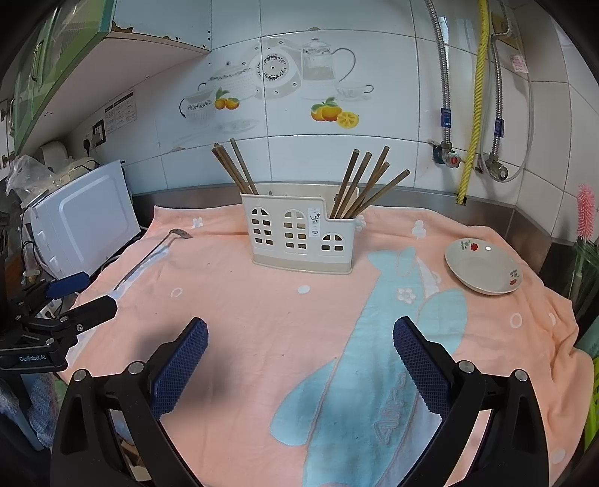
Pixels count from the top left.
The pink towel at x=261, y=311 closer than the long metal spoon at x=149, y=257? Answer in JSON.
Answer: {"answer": true}
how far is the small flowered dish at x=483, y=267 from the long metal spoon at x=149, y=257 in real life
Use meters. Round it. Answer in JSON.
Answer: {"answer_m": 0.74}
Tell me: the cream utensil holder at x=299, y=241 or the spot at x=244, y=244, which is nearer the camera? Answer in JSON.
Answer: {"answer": "cream utensil holder at x=299, y=241"}
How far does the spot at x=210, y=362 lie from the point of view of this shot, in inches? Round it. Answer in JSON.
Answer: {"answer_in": 10}
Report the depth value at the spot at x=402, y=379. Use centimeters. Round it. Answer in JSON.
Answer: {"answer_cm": 23}
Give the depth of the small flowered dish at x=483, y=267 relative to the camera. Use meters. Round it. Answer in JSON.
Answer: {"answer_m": 0.37}
